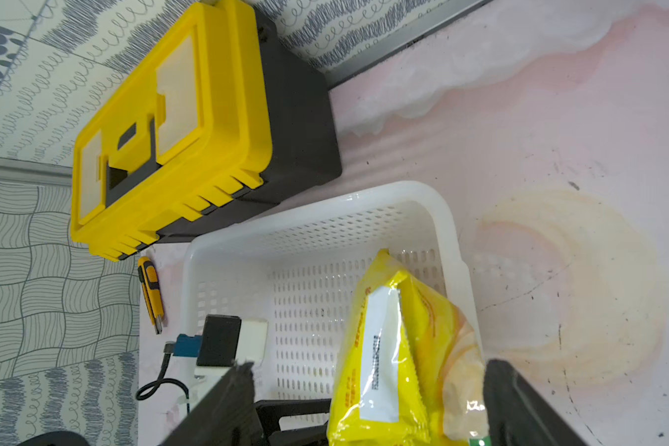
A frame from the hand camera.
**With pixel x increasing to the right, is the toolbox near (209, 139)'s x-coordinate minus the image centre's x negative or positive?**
Negative.

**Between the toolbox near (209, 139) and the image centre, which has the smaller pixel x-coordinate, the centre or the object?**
The object.

